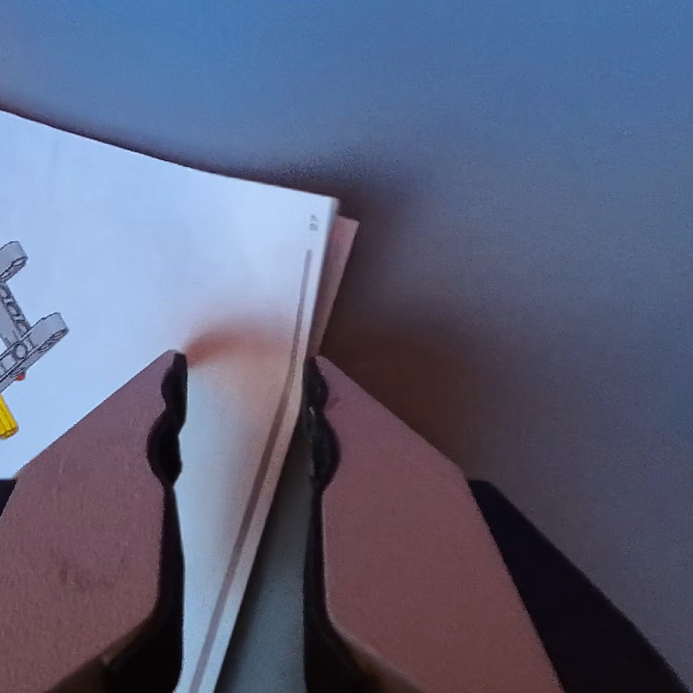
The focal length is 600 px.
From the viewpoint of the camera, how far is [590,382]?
0.177 meters

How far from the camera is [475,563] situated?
0.266 ft

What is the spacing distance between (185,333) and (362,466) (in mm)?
77

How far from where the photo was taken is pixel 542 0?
0.197 meters

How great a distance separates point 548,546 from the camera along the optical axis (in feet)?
0.280

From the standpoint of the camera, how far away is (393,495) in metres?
0.092

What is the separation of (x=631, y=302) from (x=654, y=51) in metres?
0.073

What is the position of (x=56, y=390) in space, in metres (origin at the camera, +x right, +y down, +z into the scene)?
(-0.076, 0.012, 0.145)

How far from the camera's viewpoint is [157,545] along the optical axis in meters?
0.076

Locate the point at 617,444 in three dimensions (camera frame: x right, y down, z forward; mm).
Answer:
(71, 29, 175)

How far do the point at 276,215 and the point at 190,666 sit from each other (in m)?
0.119

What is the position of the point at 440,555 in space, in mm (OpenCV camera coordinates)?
(12, 29, 82)

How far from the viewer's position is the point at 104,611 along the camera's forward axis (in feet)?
0.216

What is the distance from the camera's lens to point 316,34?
182 mm

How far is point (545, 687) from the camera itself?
6.6cm
